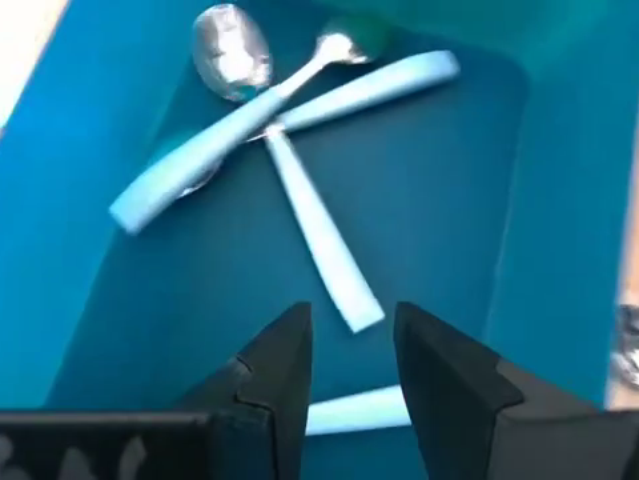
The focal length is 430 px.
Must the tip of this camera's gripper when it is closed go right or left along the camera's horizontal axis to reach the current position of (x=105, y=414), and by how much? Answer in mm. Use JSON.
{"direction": "left", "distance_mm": 27}

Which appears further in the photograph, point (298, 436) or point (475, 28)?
point (475, 28)

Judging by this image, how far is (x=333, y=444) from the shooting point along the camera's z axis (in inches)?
6.56

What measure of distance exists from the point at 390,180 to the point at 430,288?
50 millimetres

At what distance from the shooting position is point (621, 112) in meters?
0.140

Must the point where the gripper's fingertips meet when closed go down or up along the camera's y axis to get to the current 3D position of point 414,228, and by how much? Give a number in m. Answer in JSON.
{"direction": "up", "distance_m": 0.025}

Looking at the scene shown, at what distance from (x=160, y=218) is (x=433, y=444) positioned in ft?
0.484

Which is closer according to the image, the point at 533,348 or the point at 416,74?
the point at 533,348

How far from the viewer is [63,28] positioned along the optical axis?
0.132m

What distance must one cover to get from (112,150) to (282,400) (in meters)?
0.140

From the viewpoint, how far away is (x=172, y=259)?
7.18 inches

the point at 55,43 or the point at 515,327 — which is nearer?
the point at 55,43

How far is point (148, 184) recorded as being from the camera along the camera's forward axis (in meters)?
0.175

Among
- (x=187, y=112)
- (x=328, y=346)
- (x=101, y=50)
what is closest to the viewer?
(x=101, y=50)

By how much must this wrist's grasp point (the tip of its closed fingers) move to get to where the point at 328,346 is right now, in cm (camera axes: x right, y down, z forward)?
(-0.6, 2.3, 6.6)

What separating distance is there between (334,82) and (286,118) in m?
0.032

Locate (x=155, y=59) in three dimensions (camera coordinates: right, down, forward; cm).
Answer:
(-6.8, -7.4, 17.6)

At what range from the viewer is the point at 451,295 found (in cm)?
18.2

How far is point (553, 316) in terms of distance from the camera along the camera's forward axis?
145 mm

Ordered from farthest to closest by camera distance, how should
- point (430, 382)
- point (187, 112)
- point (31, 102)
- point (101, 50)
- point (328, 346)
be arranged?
point (187, 112)
point (328, 346)
point (101, 50)
point (31, 102)
point (430, 382)

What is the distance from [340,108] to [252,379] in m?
0.153

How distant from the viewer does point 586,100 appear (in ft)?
0.532

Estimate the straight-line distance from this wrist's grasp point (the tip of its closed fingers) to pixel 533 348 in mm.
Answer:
79

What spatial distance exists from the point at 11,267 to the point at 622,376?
0.765ft

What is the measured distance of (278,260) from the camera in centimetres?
18.4

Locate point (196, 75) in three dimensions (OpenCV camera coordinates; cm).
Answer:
(-5.8, -7.7, 20.1)

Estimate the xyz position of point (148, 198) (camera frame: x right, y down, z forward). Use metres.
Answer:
(-0.070, -0.017, 0.175)
